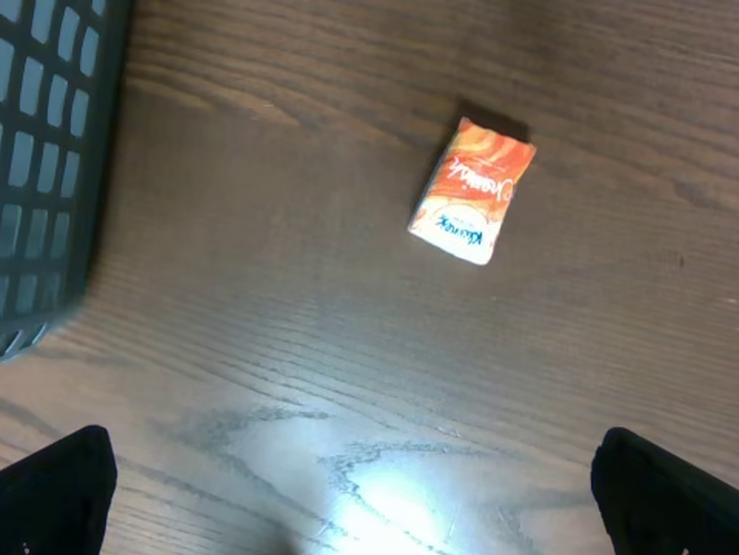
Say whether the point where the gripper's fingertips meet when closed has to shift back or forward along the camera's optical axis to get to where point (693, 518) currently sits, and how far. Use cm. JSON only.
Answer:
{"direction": "back", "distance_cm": 2.5}

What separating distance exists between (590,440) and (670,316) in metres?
0.092

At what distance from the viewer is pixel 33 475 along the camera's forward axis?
0.071m

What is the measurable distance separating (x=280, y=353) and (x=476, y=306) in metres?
0.132

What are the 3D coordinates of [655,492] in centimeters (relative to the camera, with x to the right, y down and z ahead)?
(4.4, 3.3, 7.8)

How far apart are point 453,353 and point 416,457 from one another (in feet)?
0.236

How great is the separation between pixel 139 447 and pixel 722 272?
1.302 feet

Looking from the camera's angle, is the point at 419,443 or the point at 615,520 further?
the point at 419,443

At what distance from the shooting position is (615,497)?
90 millimetres

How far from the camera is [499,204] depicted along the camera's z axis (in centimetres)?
28.9

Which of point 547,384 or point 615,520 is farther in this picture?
point 547,384

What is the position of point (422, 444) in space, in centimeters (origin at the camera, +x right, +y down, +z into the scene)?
(3.4, 10.9, 32.7)

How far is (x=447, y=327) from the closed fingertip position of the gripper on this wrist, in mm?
235

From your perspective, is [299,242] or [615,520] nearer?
[615,520]

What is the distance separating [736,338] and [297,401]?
0.913ft

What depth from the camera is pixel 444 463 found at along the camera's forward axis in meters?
0.326

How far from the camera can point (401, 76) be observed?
12.72 inches

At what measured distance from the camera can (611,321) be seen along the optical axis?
318 mm

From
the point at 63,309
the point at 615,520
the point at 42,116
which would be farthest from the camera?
the point at 63,309

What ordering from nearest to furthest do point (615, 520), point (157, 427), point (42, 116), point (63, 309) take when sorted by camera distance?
point (615, 520) → point (42, 116) → point (63, 309) → point (157, 427)

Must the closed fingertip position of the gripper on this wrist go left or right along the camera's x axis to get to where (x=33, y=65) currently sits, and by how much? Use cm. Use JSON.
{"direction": "left", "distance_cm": 15.8}

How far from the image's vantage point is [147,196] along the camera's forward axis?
33.5 centimetres

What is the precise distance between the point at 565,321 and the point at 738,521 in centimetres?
26.8

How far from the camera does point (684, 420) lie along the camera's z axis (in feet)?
1.037

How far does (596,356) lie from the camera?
319mm

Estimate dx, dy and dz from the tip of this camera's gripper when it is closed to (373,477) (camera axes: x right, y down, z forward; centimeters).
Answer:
(0.7, 9.8, 23.4)

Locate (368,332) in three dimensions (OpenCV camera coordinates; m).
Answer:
(-0.001, 0.036, 0.328)
